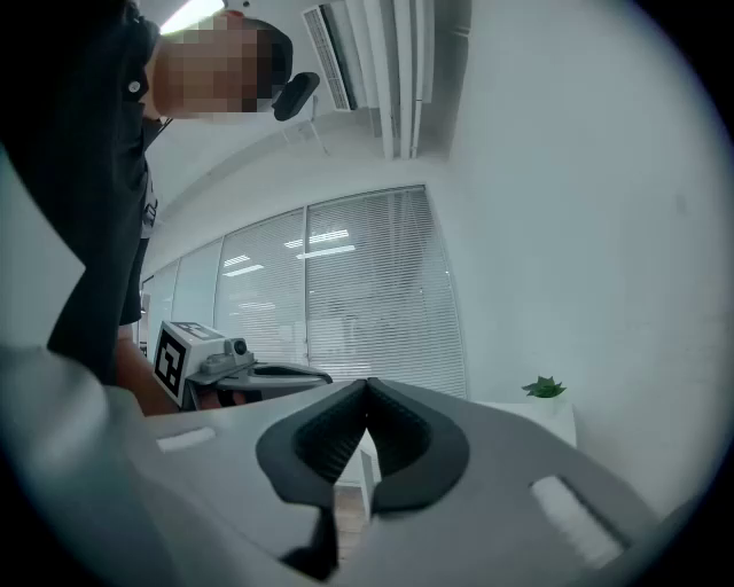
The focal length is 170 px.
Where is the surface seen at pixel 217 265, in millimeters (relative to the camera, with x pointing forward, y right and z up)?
(1698, -1783, 291)

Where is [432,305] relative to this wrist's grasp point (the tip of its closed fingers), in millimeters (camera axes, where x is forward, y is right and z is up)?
(1096, 492, -62)

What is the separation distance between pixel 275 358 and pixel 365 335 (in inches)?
31.71

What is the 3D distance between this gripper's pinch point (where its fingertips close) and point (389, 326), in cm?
115.3

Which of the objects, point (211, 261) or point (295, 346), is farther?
point (211, 261)

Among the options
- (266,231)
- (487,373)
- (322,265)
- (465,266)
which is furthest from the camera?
(266,231)

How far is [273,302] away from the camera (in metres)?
1.432

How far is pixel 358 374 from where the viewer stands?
1189 millimetres

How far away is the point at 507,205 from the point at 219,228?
2.967 m

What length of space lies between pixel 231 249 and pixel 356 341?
178.5 cm

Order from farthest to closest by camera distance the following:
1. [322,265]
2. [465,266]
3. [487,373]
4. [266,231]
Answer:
[266,231]
[322,265]
[465,266]
[487,373]

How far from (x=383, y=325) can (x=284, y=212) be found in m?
1.485

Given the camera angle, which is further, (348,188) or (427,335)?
(348,188)

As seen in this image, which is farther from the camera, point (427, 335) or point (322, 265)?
point (322, 265)

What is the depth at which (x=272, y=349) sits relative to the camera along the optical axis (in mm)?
1344

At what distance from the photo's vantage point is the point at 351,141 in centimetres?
169.9

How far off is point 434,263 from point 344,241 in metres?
0.753

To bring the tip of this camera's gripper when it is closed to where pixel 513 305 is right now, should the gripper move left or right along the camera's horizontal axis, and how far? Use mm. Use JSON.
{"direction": "right", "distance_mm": 913}

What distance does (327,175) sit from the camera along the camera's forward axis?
163.3cm

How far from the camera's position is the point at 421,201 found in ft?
4.612

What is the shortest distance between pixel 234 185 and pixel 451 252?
2.986 metres

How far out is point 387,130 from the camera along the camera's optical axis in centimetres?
121.0

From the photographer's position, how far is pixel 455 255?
1212 millimetres

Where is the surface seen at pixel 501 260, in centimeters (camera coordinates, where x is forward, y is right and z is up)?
(95.1, 88.4, 18.8)

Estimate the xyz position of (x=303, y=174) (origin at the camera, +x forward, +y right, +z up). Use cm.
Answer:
(170.6, -71.4, 131.4)

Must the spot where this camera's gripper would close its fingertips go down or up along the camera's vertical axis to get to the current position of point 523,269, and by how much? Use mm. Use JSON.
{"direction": "up", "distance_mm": 162}

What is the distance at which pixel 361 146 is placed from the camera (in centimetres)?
165.5
